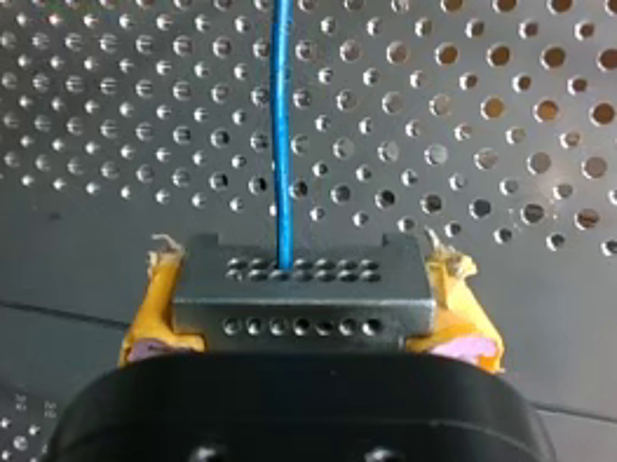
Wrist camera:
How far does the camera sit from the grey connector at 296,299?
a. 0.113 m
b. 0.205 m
a
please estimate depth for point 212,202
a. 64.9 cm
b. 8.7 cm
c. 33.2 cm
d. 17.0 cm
c
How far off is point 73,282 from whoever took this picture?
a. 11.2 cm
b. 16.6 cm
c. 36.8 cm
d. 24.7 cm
c
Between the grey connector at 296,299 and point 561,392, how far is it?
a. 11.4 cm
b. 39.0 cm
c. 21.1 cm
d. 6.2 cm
c
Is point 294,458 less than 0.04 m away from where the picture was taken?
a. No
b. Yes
a
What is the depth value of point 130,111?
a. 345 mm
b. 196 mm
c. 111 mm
a
